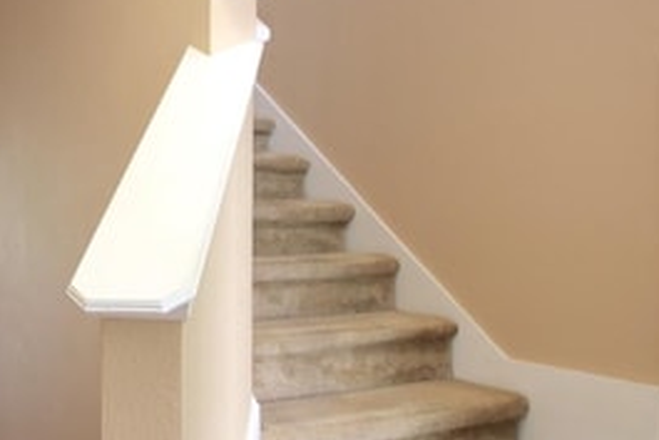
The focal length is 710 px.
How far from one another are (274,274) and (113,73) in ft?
2.60

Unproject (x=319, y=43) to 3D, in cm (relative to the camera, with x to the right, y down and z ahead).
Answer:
(-6, -69, 293)

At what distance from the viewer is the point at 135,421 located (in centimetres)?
97

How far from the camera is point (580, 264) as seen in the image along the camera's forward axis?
83.8 inches

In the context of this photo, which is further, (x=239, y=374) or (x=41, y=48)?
(x=41, y=48)

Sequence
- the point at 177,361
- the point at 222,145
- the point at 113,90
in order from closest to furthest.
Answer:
the point at 177,361, the point at 222,145, the point at 113,90

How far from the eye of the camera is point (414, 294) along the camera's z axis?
2529 mm

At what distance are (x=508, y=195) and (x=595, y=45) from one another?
0.45 meters

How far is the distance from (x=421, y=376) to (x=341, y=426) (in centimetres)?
54

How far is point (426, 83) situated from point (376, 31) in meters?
0.32

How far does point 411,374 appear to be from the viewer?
2.29 meters

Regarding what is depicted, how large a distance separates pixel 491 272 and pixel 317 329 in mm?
571

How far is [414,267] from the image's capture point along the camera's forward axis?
8.34 ft

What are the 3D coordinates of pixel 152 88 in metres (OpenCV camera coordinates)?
(-0.47, -0.35, 1.85)

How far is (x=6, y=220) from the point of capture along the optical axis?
8.64 feet

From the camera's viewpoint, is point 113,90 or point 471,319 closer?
point 113,90

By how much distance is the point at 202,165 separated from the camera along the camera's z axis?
46.5 inches

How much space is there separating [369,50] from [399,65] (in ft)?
0.53

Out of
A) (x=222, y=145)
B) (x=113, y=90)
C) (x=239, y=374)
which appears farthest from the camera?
(x=113, y=90)

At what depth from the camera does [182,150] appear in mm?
1224

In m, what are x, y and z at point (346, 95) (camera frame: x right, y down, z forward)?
(0.04, -0.46, 2.80)

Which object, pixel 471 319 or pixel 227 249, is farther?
pixel 471 319

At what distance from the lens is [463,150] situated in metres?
2.41
